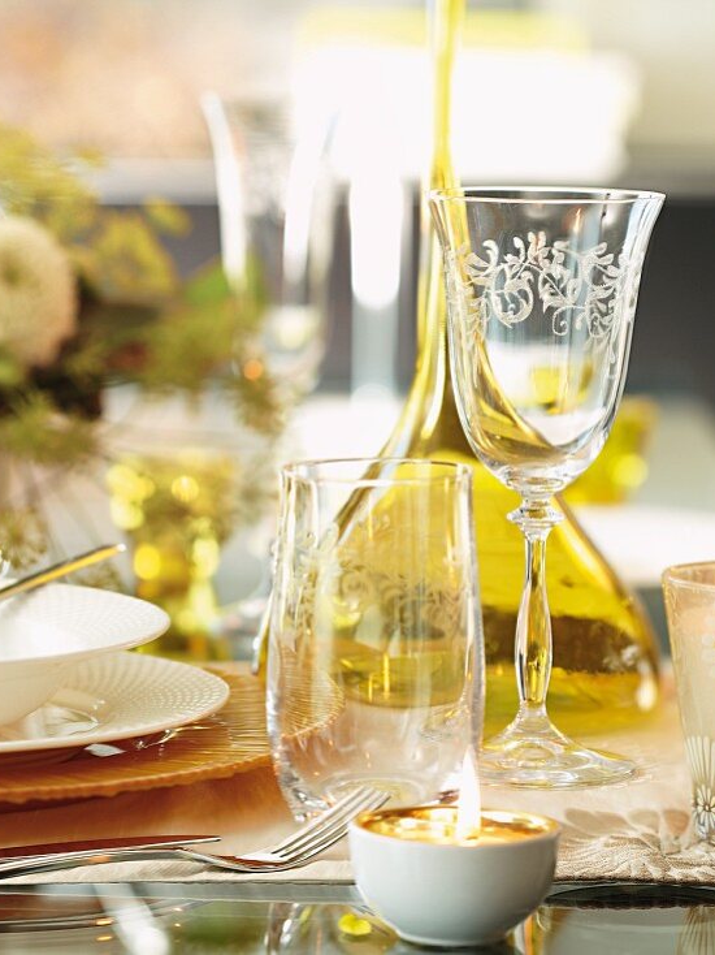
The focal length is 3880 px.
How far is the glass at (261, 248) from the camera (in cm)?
202.5
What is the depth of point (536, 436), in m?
1.444
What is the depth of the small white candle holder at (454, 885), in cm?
125.0
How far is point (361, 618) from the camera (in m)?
1.333
